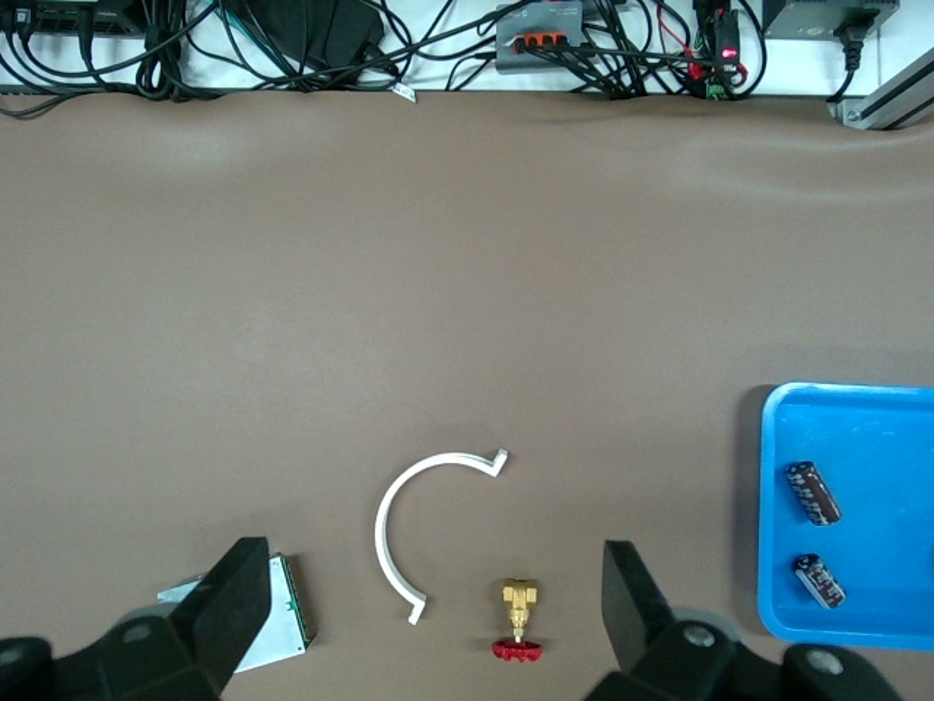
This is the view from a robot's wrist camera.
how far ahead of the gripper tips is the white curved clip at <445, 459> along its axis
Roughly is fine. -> Something like 42 centimeters.
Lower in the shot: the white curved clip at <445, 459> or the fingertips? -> The fingertips are lower in the shot.
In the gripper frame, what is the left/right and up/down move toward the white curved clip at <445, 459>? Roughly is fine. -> It's 2 centimeters to the left and 8 centimeters down.
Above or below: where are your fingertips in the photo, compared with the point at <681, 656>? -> In the photo, the fingertips are above the point at <681, 656>.
